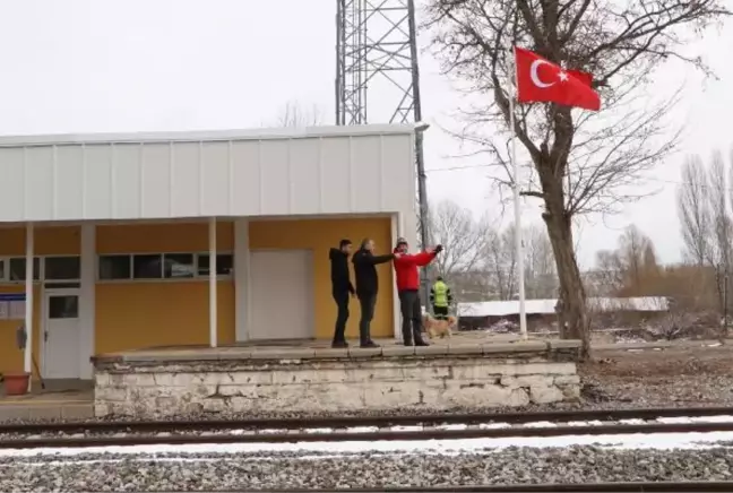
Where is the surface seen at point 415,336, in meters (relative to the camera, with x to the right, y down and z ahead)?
(0.83, 1.52, 12.27)

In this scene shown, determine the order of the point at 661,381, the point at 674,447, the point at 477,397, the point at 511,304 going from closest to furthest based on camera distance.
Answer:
1. the point at 674,447
2. the point at 477,397
3. the point at 661,381
4. the point at 511,304

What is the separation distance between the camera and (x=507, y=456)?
786 centimetres

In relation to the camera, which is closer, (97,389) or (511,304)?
(97,389)

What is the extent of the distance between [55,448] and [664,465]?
288 inches

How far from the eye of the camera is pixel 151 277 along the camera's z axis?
15781 millimetres

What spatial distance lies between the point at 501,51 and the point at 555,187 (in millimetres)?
3589

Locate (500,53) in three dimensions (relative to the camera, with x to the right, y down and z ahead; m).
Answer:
(3.28, -4.72, 17.73)

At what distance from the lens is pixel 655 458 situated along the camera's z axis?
24.8ft

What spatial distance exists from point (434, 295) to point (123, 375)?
434 inches

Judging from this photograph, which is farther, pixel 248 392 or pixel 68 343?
pixel 68 343

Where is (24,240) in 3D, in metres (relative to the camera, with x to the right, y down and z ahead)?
(-7.46, -0.14, 15.81)

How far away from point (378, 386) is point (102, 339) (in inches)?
279

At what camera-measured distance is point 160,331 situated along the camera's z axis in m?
15.7

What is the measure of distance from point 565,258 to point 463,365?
6.54 metres

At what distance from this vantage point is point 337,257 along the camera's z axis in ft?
40.1

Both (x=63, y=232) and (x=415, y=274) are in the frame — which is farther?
(x=63, y=232)

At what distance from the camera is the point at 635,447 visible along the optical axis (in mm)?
8188

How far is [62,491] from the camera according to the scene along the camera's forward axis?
6.91 meters

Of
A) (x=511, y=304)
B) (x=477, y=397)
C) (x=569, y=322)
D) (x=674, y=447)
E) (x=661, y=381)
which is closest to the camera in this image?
(x=674, y=447)

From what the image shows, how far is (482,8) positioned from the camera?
18062 mm

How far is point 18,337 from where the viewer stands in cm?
1432

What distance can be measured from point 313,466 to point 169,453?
199 cm
